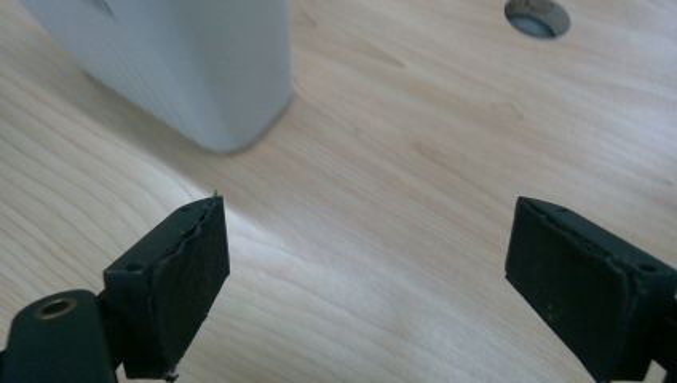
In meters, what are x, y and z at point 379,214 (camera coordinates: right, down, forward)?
(0.023, 0.013, 0.190)

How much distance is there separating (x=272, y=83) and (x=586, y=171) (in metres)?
0.19

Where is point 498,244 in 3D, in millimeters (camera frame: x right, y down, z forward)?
(86, 29, 185)

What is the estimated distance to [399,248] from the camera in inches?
7.18

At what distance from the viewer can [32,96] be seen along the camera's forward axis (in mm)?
217

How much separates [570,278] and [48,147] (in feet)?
0.85

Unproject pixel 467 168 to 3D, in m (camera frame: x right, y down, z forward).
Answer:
(0.076, -0.013, 0.205)

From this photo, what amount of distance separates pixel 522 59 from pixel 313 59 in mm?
148

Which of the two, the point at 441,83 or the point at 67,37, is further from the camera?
the point at 441,83

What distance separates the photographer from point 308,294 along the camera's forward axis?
0.560 feet

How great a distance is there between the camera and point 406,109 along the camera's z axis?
0.22 m

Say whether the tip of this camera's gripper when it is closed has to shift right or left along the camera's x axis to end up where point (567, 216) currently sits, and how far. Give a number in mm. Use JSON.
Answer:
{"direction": "right", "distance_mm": 44}

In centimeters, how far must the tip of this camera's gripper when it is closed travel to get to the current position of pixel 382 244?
7.5

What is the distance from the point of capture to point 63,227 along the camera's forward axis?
18.0cm

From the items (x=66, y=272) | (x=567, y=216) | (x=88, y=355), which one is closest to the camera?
(x=88, y=355)

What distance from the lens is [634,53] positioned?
253 mm

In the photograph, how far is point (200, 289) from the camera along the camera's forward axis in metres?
0.08

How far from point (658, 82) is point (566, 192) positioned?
126mm

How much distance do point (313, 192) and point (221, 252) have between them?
4.14 inches

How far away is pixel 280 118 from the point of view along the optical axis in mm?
215

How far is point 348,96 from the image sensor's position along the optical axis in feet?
0.73

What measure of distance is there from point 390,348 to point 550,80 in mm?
207

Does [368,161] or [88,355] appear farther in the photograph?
[368,161]

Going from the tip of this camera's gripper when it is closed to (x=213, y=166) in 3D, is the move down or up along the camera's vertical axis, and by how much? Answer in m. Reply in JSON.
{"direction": "up", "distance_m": 0.020}

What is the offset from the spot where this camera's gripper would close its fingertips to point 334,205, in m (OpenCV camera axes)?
(-0.011, 0.001, 0.079)

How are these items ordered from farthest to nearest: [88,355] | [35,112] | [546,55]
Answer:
[546,55] > [35,112] > [88,355]

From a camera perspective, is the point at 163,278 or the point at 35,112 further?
the point at 35,112
